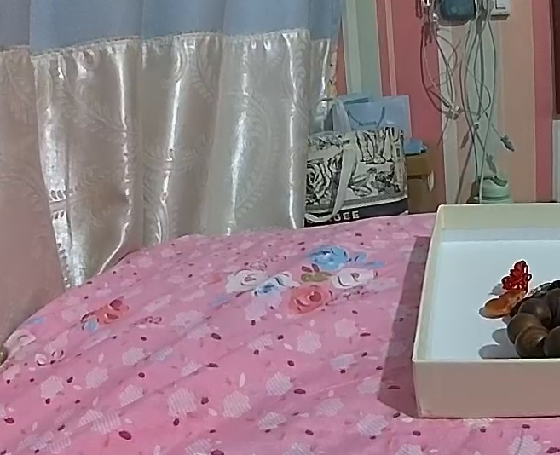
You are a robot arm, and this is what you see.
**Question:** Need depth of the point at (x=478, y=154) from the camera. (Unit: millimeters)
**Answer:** 1286

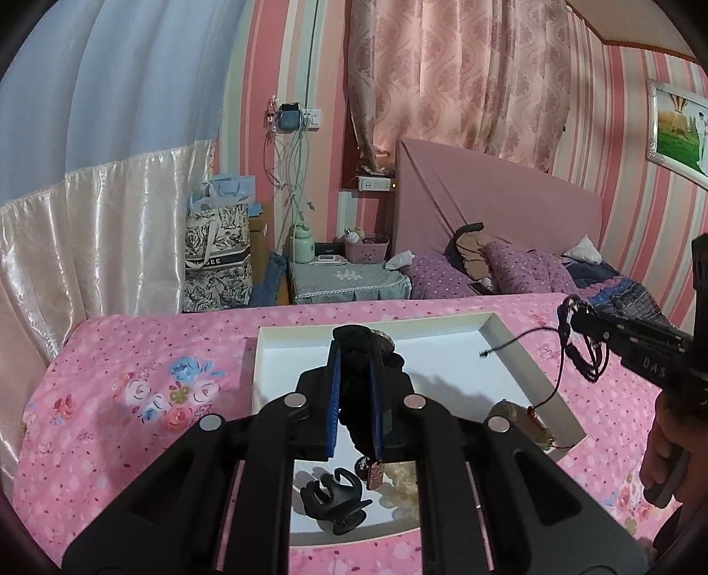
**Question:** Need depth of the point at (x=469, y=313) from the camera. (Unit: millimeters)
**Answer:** 365

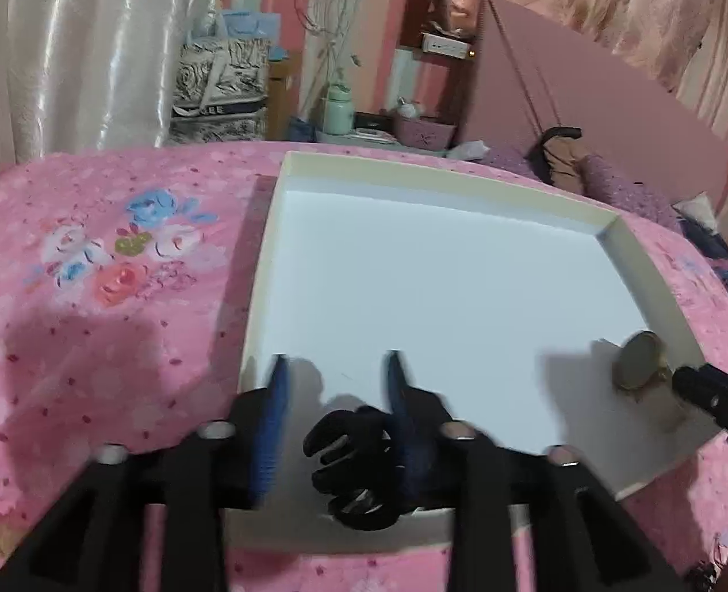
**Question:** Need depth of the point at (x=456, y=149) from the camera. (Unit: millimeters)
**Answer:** 1044

